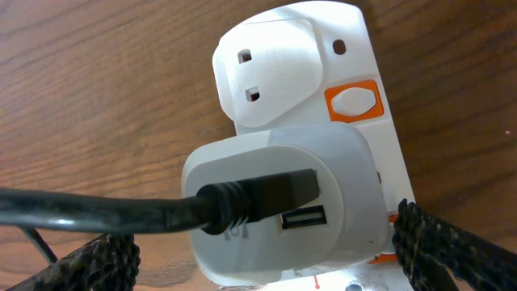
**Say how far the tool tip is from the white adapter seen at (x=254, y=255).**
1.5 cm

